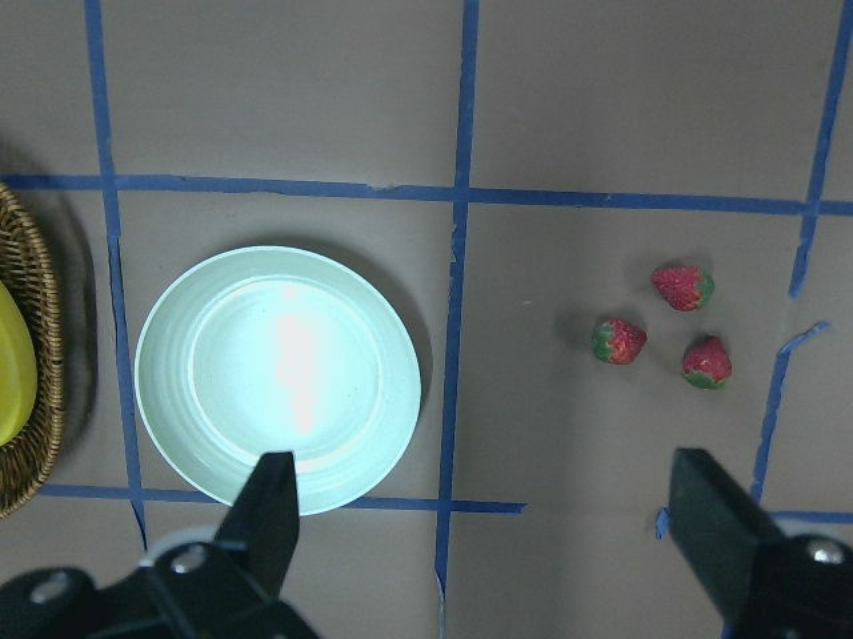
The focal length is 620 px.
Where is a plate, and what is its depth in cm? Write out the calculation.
Pixel: (271, 349)
Opposite edges: (137, 358), (419, 398)
Apparent span = √((419 − 137)² + (398 − 358)²) = 285 px
Real span ≈ 19.6 cm
Distance = focal length × real span ÷ apparent span = 620 × 19.6 ÷ 285 = 42.6 cm
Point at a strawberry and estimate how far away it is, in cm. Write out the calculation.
Pixel: (617, 340)
Opposite edges: (594, 330), (637, 352)
Apparent span = √((637 − 594)² + (352 − 330)²) = 48 px
Real span ≈ 3.2 cm
Distance = focal length × real span ÷ apparent span = 620 × 3.2 ÷ 48 = 41.3 cm
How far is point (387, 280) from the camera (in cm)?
43.6
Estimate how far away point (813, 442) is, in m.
0.469
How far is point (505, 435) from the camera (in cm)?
46.8
